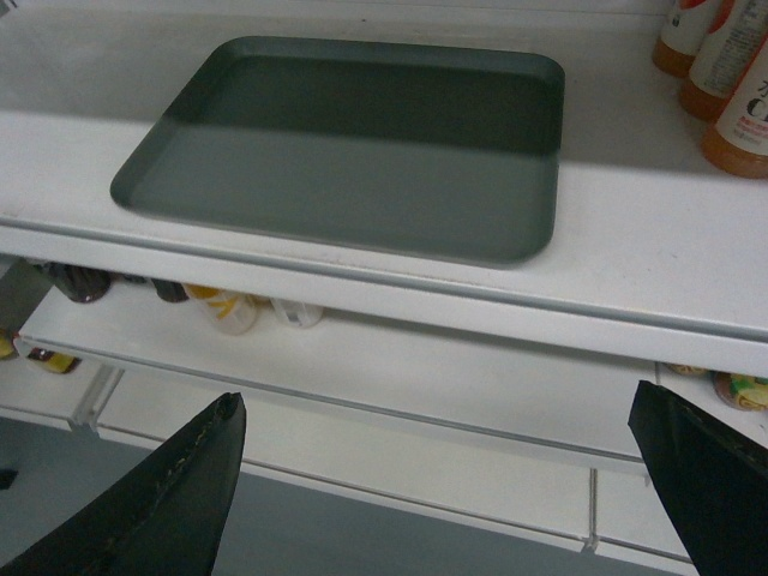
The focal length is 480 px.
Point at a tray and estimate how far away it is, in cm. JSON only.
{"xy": [403, 149], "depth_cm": 39.8}
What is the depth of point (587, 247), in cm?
33.3
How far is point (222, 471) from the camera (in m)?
0.089
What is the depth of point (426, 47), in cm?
46.9
